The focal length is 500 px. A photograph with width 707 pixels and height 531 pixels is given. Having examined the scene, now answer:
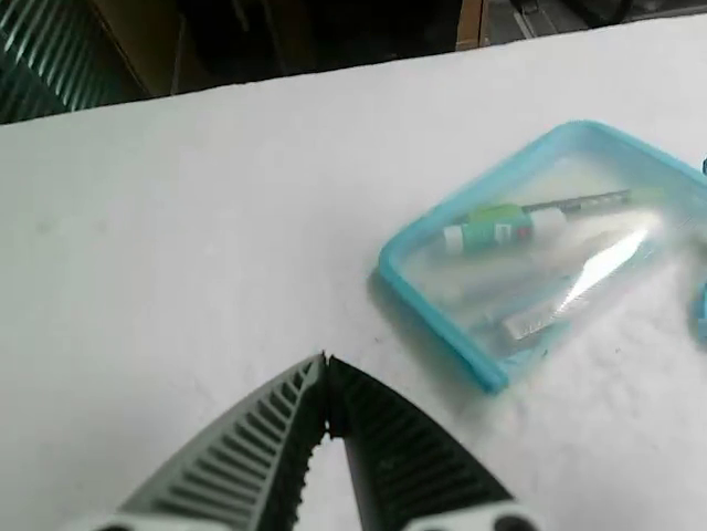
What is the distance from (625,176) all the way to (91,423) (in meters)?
0.407

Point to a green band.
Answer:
[492, 231]

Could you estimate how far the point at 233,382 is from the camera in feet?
1.051

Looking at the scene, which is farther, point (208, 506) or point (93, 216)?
point (93, 216)

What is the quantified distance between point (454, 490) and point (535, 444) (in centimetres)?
21.7

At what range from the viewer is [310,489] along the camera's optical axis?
280mm

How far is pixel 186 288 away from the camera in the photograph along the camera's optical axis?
36.5 centimetres

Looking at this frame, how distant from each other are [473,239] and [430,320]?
76 mm

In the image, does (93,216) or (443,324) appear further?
(93,216)

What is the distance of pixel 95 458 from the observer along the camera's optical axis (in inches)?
11.96

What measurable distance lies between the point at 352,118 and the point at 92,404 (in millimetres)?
302

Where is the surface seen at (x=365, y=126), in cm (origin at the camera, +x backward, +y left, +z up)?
(-43.6, -0.9, 12.3)

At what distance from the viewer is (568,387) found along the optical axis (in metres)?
0.293

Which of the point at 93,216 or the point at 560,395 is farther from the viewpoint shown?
the point at 93,216

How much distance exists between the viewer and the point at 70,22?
88.5 cm

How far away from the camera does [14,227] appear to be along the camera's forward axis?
0.419m

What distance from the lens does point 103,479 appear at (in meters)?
0.296

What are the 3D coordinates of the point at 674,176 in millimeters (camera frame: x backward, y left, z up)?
(-367, -234, 67)
